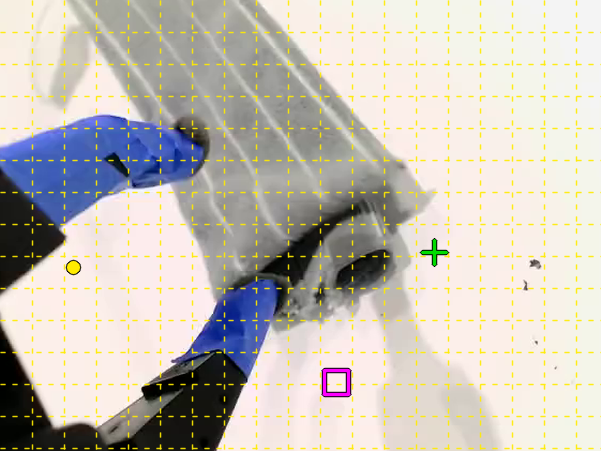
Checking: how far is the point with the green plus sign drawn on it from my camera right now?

196 mm.

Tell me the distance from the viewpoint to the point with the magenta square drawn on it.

224 mm.

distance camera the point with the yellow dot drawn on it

407 mm.

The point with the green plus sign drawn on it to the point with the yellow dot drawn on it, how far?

322 mm.

